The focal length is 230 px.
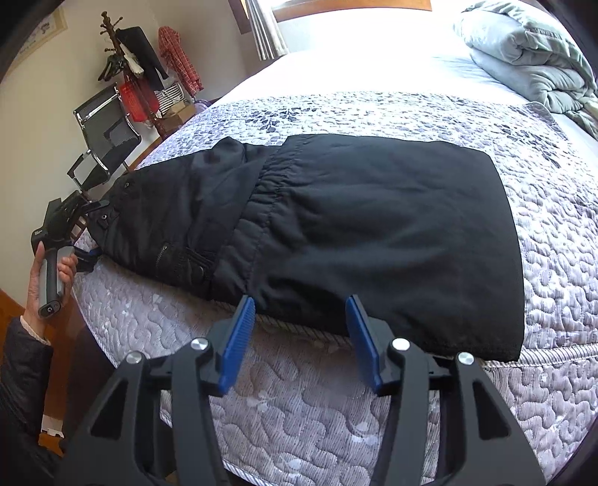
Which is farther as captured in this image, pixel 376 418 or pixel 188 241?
pixel 188 241

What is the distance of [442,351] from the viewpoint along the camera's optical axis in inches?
4.36

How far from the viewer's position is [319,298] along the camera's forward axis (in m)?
0.146

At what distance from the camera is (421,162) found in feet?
0.603

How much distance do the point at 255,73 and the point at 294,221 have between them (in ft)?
7.923

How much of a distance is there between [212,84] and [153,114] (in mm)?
809

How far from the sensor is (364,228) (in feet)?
0.534

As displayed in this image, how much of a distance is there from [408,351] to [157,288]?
28.7cm

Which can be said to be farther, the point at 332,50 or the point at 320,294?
the point at 332,50

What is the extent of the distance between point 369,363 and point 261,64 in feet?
8.049

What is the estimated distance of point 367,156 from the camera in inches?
7.96

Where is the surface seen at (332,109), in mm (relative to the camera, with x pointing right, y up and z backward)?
(74, 315, -462)

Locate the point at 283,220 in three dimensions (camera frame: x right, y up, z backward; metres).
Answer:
(-0.014, 0.021, -0.186)

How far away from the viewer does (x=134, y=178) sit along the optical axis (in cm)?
35.4

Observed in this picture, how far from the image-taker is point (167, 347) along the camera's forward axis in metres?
0.194

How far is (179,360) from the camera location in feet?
0.204

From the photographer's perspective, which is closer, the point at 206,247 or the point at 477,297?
the point at 477,297
